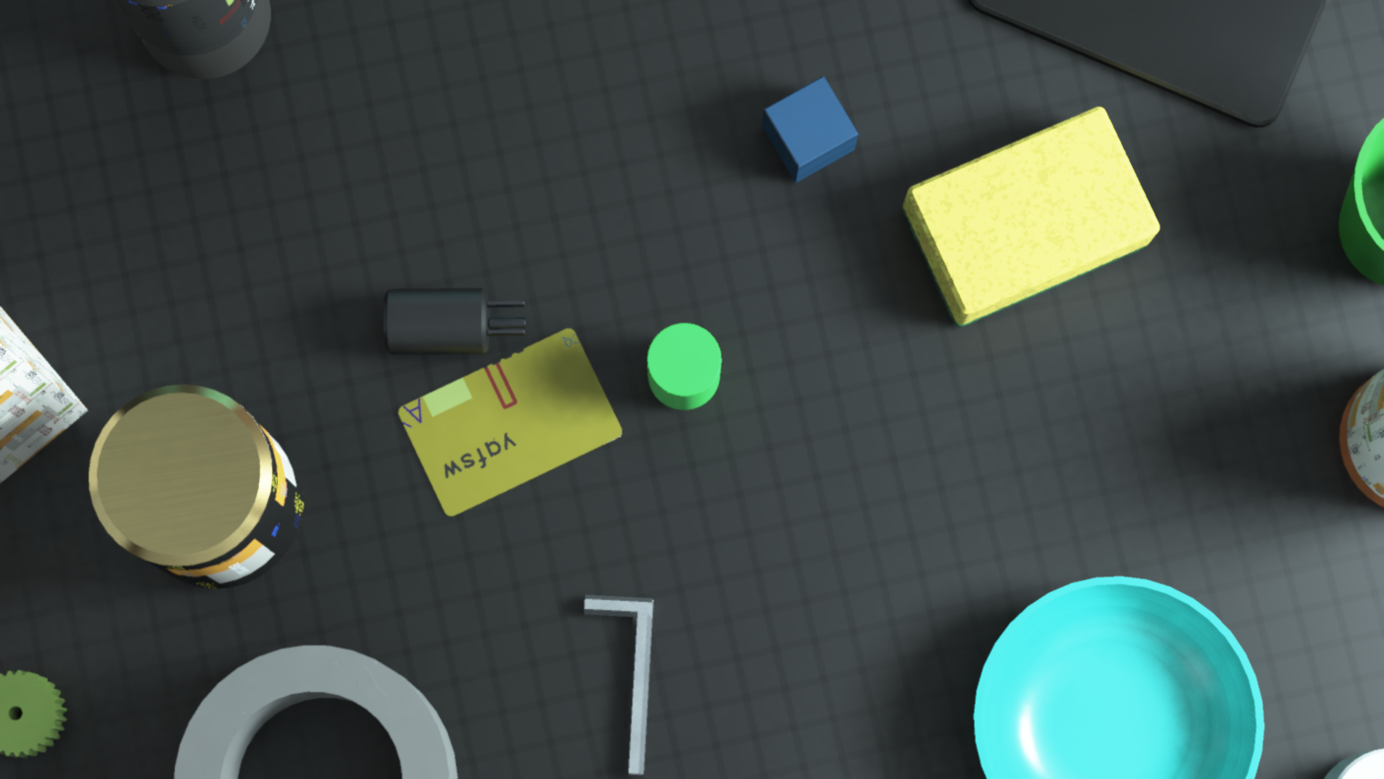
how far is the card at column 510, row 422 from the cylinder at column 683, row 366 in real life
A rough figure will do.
0.1 metres.
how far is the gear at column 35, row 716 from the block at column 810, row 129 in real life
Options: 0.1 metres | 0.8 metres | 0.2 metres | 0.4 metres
0.4 metres
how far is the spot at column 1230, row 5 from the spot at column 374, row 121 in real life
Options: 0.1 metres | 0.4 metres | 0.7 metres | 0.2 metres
0.4 metres
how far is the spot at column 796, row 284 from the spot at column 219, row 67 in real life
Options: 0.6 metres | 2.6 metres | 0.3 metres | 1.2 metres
0.3 metres
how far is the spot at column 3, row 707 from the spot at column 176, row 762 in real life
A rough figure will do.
0.1 metres.
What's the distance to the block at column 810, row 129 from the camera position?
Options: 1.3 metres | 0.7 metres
1.3 metres
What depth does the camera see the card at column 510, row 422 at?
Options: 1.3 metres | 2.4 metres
1.3 metres
